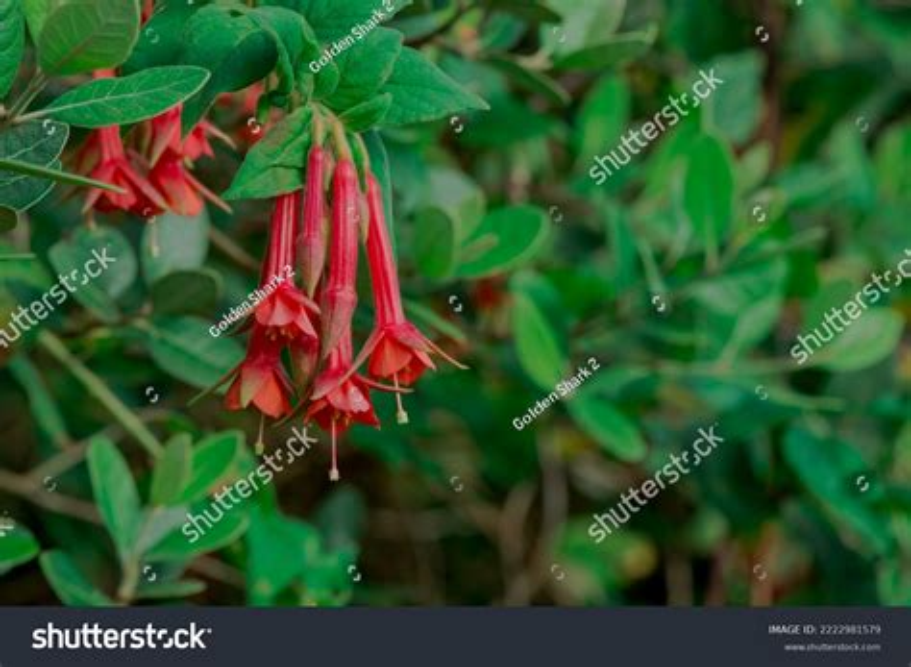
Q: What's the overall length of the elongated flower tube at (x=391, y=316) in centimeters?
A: 6.3 centimetres
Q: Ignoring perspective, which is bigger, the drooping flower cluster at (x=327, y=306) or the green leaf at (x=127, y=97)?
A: The drooping flower cluster
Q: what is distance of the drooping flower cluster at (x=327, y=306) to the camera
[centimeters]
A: 53.4 centimetres
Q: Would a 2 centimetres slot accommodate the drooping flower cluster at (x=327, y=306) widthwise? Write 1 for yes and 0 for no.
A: 0
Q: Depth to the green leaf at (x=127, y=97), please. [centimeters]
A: 51.5 centimetres
